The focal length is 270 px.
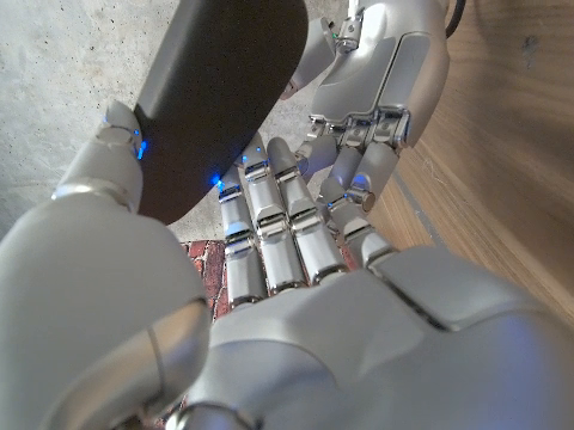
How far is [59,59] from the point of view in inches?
32.30

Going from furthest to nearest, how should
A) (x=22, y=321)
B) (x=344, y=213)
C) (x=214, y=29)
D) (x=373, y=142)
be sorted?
1. (x=373, y=142)
2. (x=344, y=213)
3. (x=214, y=29)
4. (x=22, y=321)

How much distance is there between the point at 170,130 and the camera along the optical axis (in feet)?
0.360

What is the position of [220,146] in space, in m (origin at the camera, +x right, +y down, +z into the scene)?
(-0.032, -0.030, 0.125)

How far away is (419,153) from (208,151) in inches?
14.13

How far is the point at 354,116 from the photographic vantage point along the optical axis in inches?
7.92

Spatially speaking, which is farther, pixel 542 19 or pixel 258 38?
pixel 542 19

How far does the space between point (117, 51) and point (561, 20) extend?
3.184 ft

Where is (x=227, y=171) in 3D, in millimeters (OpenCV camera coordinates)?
(-32, -21, 138)

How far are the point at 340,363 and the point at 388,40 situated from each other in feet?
0.686

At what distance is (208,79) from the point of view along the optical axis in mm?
106

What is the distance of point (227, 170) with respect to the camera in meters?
0.136

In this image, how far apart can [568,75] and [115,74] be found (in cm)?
102.5

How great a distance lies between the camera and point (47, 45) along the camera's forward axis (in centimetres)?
80.4

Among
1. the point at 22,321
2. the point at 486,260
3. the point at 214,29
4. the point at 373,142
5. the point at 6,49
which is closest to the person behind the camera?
the point at 22,321

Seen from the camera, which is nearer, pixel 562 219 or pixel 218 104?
pixel 218 104

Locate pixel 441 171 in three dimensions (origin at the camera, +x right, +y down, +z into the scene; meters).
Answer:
(0.182, -0.048, 0.347)

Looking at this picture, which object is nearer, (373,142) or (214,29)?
(214,29)

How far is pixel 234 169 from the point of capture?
139 mm

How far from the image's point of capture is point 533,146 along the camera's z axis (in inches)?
8.83

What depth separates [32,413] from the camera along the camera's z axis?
0.103ft

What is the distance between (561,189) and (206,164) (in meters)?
0.234

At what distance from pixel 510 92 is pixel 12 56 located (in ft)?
4.564
